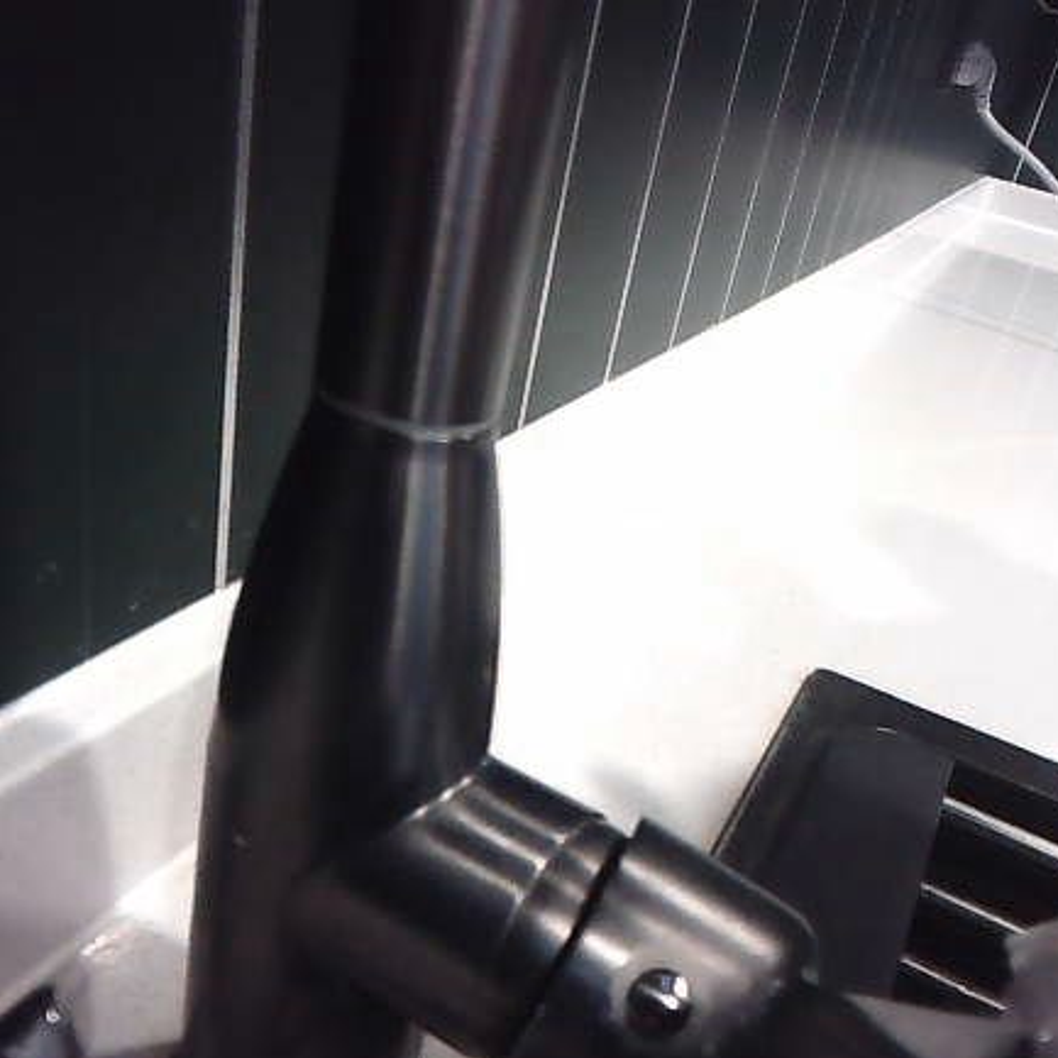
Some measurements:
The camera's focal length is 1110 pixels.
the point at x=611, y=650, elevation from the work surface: 0.0cm
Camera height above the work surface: 20.2cm
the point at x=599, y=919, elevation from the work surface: 9.3cm
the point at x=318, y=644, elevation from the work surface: 11.8cm
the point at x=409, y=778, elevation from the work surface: 9.9cm
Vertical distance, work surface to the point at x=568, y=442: 5.0cm
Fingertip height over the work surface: 12.2cm
